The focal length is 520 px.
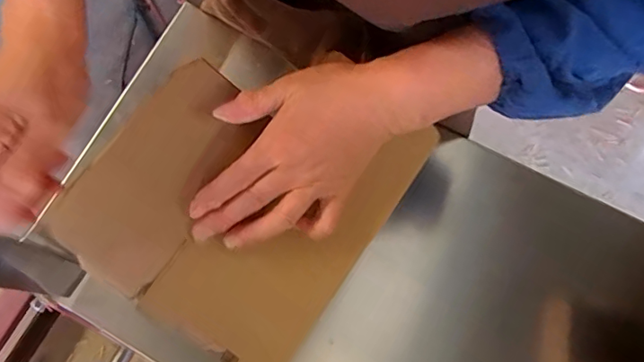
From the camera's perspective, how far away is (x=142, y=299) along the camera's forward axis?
368mm

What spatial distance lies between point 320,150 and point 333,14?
136mm

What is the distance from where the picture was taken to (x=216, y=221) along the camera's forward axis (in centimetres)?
37.1

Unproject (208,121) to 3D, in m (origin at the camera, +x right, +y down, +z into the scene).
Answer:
(-0.087, -0.045, 0.380)

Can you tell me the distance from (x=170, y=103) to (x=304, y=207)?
0.125m

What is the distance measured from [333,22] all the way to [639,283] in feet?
1.373

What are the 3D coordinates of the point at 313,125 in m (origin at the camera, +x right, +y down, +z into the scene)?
(-0.009, -0.039, 0.360)

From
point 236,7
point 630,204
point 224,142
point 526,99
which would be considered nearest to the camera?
point 526,99

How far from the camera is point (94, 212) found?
357mm

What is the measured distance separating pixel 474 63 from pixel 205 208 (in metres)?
0.208

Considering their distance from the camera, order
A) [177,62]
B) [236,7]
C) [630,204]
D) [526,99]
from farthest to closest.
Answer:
[630,204]
[177,62]
[236,7]
[526,99]

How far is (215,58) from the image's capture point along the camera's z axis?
654 millimetres

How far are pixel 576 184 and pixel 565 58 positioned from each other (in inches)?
50.96

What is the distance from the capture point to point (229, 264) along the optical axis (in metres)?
0.381

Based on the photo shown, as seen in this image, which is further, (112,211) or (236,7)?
(236,7)

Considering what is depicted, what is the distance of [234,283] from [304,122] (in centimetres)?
12.8

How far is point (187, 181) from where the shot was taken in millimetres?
380

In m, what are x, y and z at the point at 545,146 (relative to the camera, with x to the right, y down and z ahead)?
(0.596, -0.100, 1.521)

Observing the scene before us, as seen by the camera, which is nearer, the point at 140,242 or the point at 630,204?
the point at 140,242

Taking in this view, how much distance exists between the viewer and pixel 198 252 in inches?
14.86

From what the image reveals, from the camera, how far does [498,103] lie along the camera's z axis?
1.239 ft

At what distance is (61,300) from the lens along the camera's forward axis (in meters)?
0.555
